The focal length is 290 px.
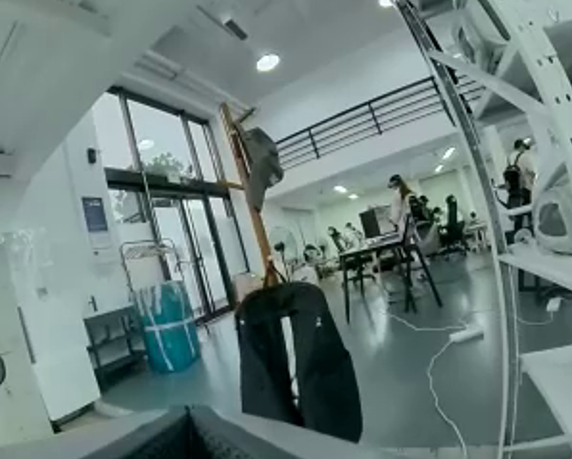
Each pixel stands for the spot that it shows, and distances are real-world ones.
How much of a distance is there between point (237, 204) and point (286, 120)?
94.29 inches

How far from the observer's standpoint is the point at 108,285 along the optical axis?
9.412 ft

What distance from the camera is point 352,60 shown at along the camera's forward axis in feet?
20.669

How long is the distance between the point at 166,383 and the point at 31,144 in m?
2.616

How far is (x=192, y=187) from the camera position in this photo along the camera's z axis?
5402 millimetres

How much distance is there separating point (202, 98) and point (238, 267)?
149.34 inches

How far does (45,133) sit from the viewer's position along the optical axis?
6.303 feet

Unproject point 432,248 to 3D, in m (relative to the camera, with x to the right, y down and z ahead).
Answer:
(1.534, 0.171, 3.079)

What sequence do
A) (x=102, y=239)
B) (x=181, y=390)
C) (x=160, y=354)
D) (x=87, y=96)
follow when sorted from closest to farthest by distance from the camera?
(x=87, y=96) → (x=181, y=390) → (x=160, y=354) → (x=102, y=239)

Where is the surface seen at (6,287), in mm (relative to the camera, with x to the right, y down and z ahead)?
(-2181, 418, 1568)

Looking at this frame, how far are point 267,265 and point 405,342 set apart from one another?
6.032 ft

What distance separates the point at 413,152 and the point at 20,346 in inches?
276.51

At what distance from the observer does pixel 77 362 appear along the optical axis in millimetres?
1952

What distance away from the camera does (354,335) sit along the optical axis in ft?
8.985

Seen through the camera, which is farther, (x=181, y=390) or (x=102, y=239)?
(x=102, y=239)

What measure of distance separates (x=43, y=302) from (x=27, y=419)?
3.380ft

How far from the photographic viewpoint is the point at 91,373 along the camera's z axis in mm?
2022

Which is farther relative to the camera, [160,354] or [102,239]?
[102,239]

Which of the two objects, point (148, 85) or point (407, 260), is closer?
point (407, 260)

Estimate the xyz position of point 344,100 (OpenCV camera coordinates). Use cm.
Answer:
(137.8, -282.3, 652.4)

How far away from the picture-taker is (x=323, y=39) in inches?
226.64

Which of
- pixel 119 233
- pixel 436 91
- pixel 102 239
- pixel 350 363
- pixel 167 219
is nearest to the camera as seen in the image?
pixel 350 363

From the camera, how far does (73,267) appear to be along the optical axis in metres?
2.512
